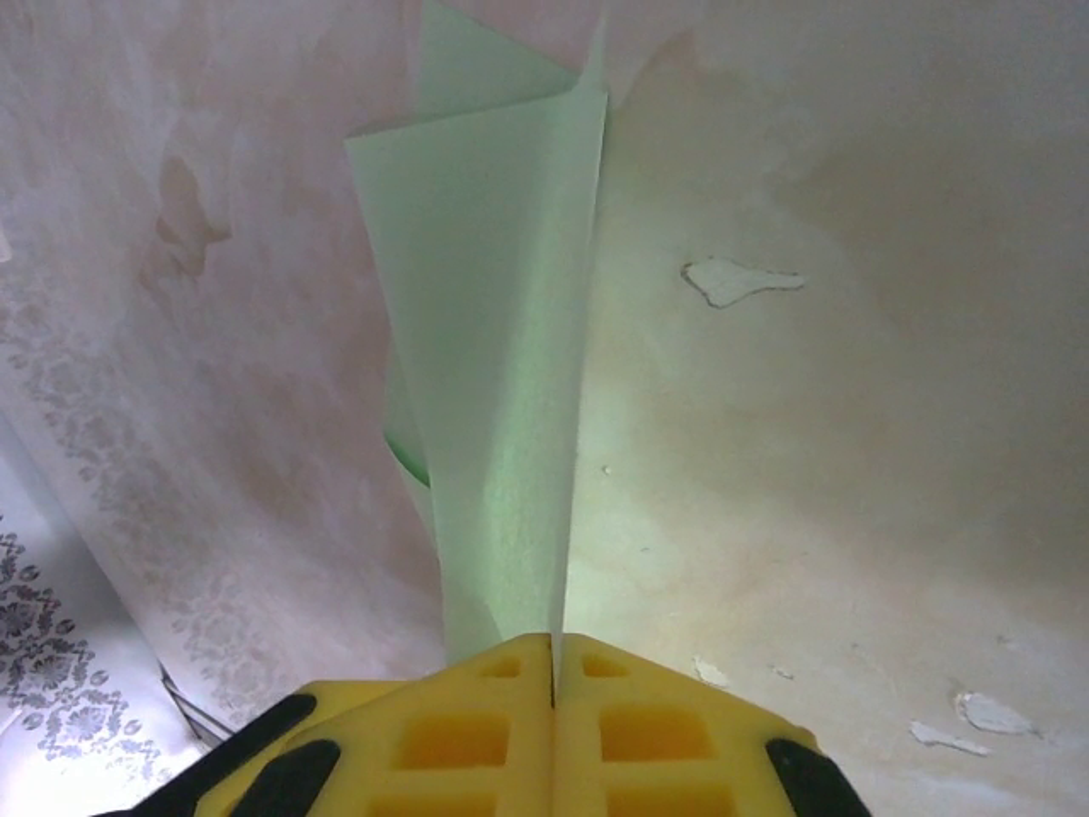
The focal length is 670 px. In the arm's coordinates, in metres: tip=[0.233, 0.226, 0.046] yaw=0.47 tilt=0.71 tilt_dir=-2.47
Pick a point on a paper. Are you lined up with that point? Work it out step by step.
Paper: at (478, 194)
Spot straight below the gripper: (682, 529)
Offset right in the picture ≈ -0.044 m
Offset up in the picture ≈ 0.050 m
Picture right, in the arm's axes = (cos(yaw), sin(yaw)) = (cos(0.47), sin(0.47)) = (0.892, 0.453)
Picture up, in the arm's axes = (-sin(yaw), cos(yaw)) = (-0.453, 0.892)
Move = offset right × picture right + offset up × picture up = -0.044 × (0.892, 0.453) + 0.050 × (-0.453, 0.892) = (-0.062, 0.025) m
Target = tip + move = (0.233, 0.226) + (-0.062, 0.025) = (0.171, 0.251) m
Distance to move = √((-0.062)² + 0.025²) = 0.067 m
Lined up (within 0.02 m)? 0.067 ≥ 0.02, so no
